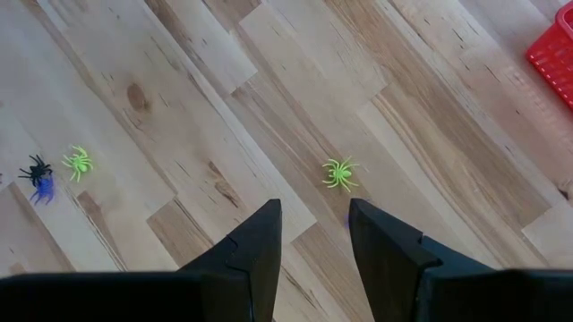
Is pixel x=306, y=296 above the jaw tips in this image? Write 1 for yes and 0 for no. 0
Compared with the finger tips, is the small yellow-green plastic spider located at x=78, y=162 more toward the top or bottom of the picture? top
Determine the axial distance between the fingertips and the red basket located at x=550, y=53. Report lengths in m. 0.151
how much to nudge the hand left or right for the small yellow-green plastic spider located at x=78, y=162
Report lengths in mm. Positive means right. -224
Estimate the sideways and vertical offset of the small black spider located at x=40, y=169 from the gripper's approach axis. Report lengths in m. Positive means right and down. -0.266, 0.055
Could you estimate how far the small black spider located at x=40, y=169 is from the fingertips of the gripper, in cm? 32.4
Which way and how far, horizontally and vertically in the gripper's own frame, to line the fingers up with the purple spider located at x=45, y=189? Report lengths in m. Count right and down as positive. -0.261, 0.073
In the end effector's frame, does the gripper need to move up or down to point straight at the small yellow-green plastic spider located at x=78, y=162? down
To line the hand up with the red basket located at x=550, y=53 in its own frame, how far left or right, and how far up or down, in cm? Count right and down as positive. 19.6, -5.6
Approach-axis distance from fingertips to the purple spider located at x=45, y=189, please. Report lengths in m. 0.168
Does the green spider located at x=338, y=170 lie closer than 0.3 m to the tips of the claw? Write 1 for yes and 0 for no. 1
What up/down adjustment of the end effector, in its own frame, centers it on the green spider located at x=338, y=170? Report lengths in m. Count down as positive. 0.045
